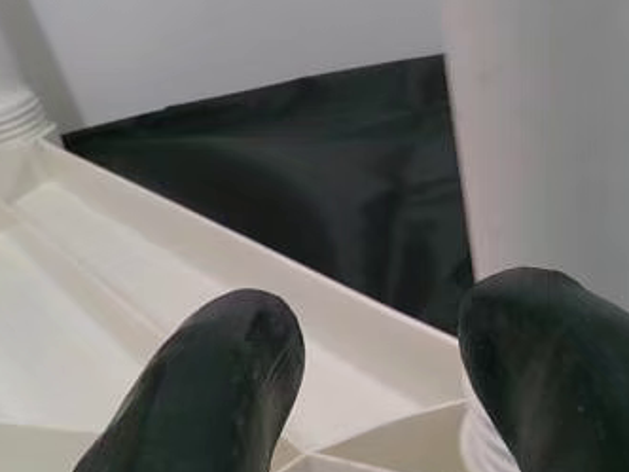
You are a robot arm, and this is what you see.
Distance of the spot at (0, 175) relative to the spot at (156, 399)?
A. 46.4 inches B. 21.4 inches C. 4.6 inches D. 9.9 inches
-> B
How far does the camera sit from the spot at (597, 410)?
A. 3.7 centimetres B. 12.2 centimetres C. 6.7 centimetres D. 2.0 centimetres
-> C
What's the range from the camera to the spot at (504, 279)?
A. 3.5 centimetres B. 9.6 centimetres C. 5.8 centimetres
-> B
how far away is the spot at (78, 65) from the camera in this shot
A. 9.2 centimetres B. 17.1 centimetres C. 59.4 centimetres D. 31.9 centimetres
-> C
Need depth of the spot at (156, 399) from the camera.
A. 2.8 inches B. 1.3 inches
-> A
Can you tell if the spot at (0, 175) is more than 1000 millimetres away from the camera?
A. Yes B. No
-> B
